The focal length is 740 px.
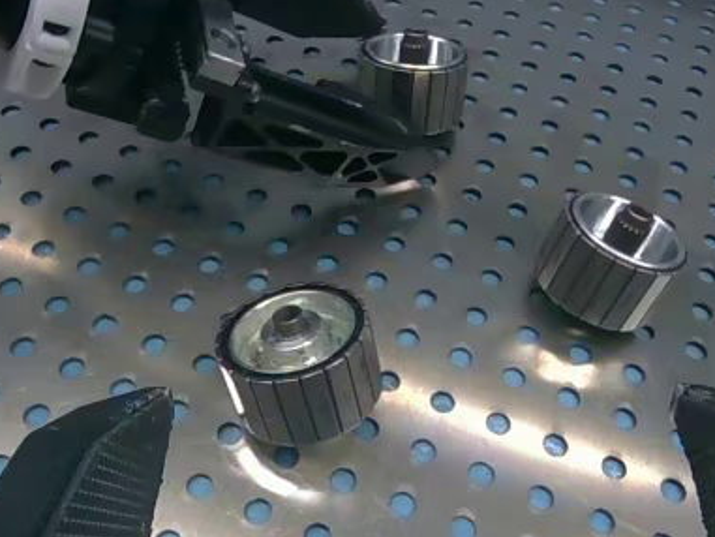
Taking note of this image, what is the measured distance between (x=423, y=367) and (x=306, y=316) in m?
0.047

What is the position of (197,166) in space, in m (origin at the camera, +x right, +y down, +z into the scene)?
(-0.058, -0.037, 0.269)

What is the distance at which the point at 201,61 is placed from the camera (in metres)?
0.177

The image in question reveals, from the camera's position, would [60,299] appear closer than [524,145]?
Yes

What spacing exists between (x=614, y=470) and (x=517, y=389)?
0.036m

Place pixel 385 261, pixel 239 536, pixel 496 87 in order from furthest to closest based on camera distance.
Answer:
pixel 496 87 > pixel 385 261 > pixel 239 536

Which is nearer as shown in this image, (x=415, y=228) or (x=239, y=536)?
(x=239, y=536)

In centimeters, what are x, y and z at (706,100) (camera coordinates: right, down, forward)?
(15.1, -7.3, 33.1)

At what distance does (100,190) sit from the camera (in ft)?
0.852

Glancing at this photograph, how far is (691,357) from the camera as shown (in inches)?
9.37

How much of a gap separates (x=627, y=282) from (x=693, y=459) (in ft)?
0.410

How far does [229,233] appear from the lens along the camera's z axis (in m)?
0.252

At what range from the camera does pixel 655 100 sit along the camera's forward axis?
328mm

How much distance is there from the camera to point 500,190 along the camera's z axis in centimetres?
28.0

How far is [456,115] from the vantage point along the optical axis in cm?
28.1

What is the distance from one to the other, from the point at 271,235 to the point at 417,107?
7.0cm

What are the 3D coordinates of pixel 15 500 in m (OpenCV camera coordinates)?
(-0.033, 0.022, 0.068)

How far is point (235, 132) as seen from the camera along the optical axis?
21.7 centimetres

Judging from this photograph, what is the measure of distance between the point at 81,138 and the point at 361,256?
11.5 cm

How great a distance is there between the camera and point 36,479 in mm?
71

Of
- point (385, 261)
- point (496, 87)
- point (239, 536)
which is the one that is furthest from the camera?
point (496, 87)

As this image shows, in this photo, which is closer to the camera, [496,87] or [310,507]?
[310,507]

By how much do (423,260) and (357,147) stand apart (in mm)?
43
